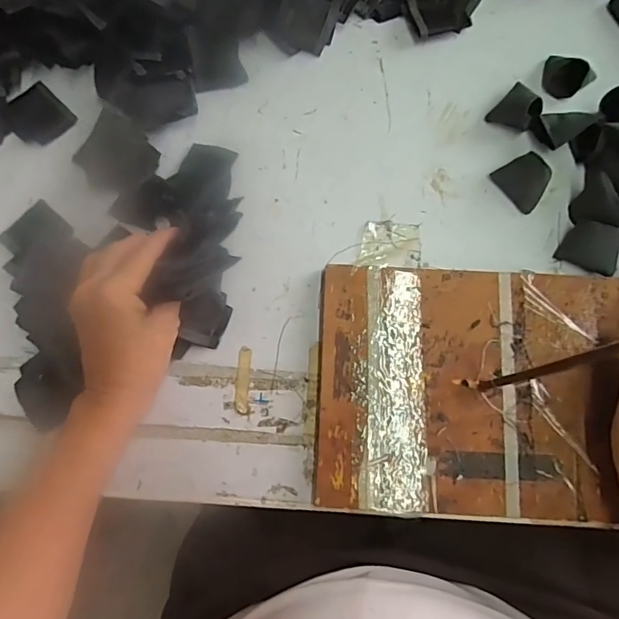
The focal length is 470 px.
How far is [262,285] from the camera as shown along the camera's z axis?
375mm

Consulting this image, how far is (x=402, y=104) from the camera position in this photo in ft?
1.347

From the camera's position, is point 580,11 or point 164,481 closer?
point 164,481

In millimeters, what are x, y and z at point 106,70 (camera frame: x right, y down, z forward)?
(-168, -197, 388)

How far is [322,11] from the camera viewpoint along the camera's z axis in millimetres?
413

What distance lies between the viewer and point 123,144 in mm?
389

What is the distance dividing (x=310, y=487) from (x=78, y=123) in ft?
1.181

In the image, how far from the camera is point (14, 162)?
0.401m

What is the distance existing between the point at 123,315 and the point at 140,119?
0.596 feet

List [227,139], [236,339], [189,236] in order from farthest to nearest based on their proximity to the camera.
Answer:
[227,139]
[236,339]
[189,236]

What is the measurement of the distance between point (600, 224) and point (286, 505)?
0.317 m

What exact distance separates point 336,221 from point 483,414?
7.36 inches

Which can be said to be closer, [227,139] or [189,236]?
[189,236]

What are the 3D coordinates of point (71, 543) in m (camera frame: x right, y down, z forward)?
(-0.145, 0.142, 0.287)

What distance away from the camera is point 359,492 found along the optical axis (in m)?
0.329

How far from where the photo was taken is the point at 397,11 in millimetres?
426

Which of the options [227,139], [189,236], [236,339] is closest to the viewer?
[189,236]

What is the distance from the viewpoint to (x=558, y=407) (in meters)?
0.341

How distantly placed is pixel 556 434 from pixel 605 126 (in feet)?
0.783

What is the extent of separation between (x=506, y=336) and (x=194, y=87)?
33.1cm

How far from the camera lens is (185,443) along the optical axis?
1.140 feet

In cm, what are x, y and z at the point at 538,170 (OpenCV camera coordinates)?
(18.2, -11.1, 37.4)

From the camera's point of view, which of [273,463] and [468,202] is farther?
[468,202]
